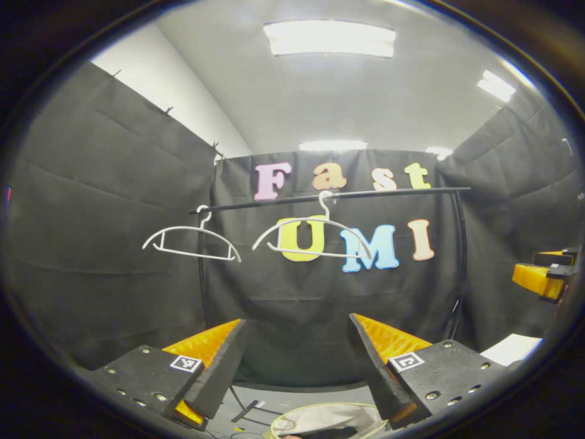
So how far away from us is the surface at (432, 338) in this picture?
about 62.9 cm
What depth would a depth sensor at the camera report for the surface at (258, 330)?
about 87.4 cm
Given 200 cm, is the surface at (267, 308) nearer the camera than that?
yes
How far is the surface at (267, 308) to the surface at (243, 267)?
about 27.5 cm
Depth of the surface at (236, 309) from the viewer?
about 90.4 cm
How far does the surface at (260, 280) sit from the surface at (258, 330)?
about 32.6 cm
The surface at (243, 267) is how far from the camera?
about 93.2 cm
